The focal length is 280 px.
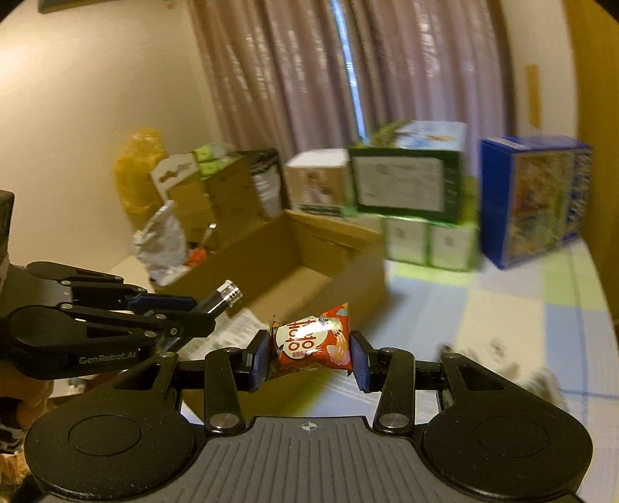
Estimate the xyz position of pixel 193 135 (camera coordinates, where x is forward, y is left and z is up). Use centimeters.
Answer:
(177.6, 81.7, 93.2)

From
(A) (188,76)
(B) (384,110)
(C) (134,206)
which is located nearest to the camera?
(B) (384,110)

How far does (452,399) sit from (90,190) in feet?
5.971

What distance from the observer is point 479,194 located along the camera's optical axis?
0.465 metres

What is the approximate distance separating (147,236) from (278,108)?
102.9 centimetres

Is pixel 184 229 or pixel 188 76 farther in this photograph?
pixel 188 76

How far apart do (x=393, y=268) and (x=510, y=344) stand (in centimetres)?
26.6

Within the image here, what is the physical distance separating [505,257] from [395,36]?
123.5cm

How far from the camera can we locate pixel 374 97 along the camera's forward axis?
125.2 cm

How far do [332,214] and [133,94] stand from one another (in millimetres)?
1637

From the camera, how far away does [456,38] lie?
0.902 m

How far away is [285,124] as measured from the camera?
1.562 meters

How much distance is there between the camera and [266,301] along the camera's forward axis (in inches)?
20.93

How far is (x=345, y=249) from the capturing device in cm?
47.2

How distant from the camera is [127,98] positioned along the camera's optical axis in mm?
1277

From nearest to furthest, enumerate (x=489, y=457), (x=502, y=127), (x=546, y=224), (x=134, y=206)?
(x=489, y=457) < (x=546, y=224) < (x=502, y=127) < (x=134, y=206)

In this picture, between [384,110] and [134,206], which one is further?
[134,206]

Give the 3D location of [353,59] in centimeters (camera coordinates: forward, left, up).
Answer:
(115.4, -22.3, 103.2)

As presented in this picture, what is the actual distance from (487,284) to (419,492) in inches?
19.76

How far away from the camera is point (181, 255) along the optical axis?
1.211 metres

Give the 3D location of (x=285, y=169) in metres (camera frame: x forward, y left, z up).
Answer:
(0.600, 0.051, 0.211)

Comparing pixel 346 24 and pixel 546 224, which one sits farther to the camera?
pixel 346 24

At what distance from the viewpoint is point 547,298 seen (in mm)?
371
